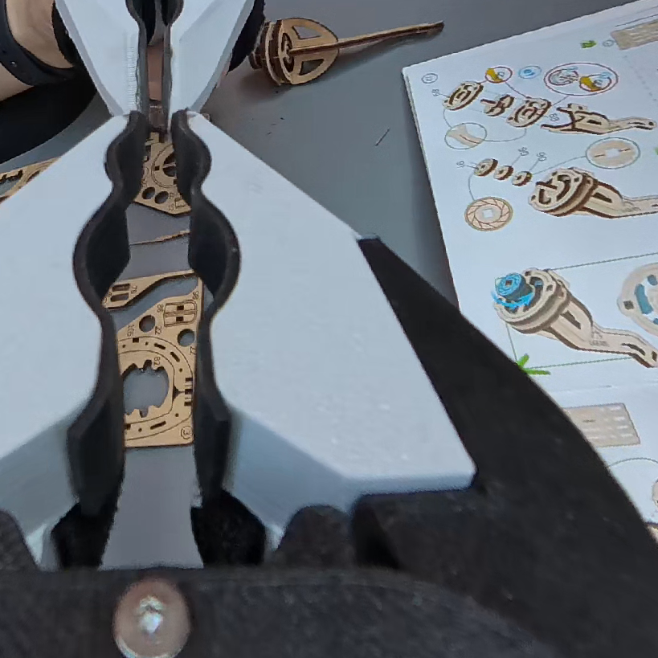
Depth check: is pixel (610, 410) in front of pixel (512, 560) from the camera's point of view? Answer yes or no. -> no
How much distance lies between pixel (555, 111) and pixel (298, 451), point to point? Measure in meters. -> 0.226m
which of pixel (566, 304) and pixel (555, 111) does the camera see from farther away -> pixel (555, 111)
